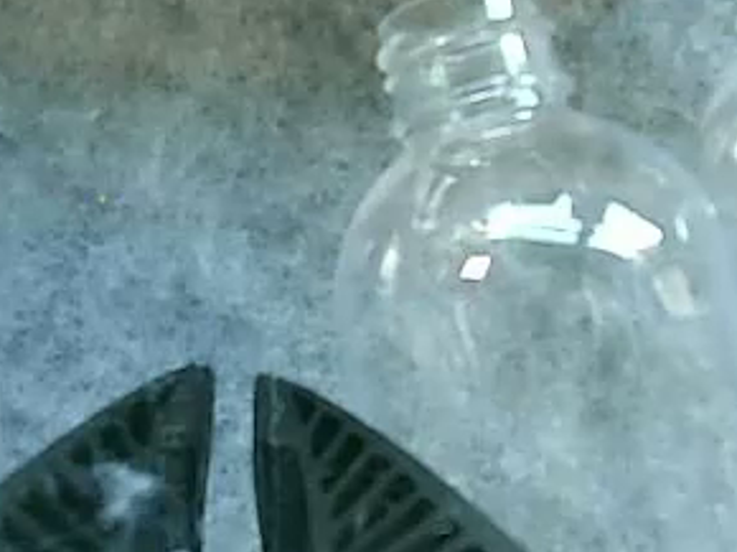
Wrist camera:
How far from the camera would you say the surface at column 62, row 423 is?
13.6cm.
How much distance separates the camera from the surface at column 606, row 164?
14.5cm.
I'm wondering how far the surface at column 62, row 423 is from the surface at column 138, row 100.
4.0cm.
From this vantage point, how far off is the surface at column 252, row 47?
14.2cm.
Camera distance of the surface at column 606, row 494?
14.2cm.
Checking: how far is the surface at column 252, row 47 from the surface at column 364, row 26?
1.4cm.
